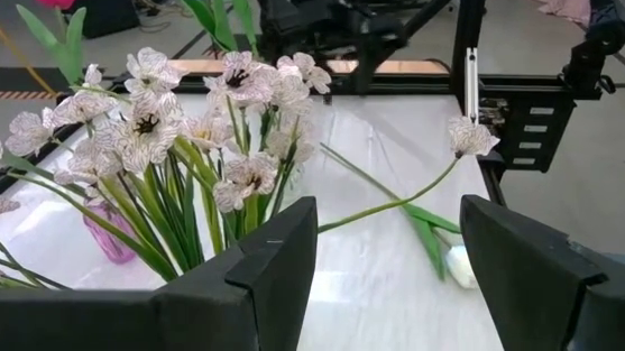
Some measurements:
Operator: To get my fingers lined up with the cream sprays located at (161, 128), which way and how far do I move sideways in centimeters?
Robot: 9.6 centimeters left
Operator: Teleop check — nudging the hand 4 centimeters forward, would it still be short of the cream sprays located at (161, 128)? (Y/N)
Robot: Y
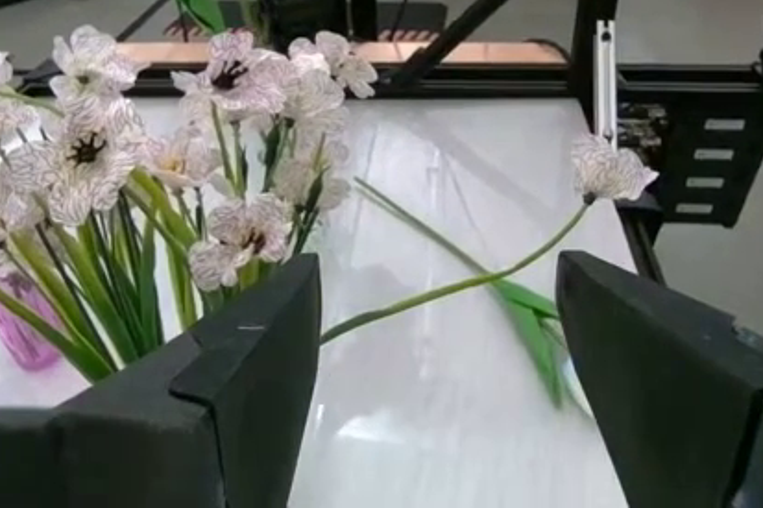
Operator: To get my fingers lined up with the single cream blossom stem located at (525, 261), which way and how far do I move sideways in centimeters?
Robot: 10.7 centimeters right
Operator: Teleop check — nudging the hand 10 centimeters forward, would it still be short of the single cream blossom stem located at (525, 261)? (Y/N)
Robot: Y
